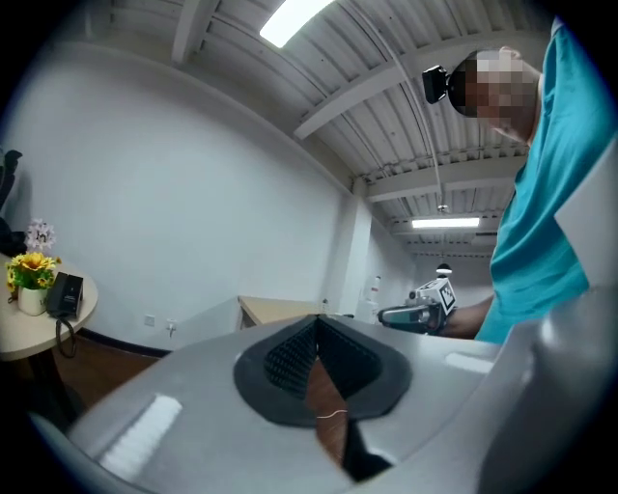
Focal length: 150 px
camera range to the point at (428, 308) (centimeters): 23.7
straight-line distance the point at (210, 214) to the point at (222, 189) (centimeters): 24.8
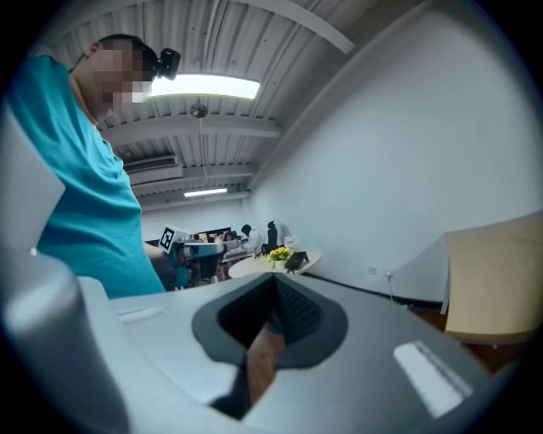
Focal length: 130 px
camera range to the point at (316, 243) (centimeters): 185.1
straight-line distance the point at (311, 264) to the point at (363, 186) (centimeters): 90.6
